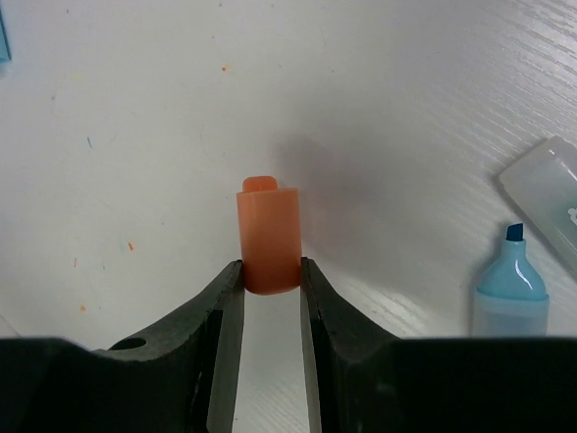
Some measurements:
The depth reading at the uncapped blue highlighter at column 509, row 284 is 135 mm.
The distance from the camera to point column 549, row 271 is 138 mm.
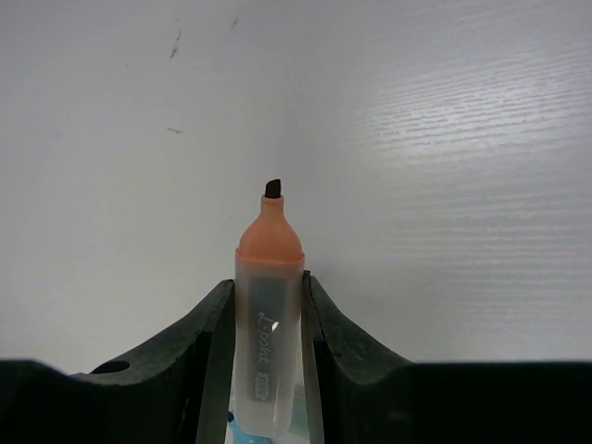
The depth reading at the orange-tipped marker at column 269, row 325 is 139 mm.
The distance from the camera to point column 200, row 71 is 261 mm.
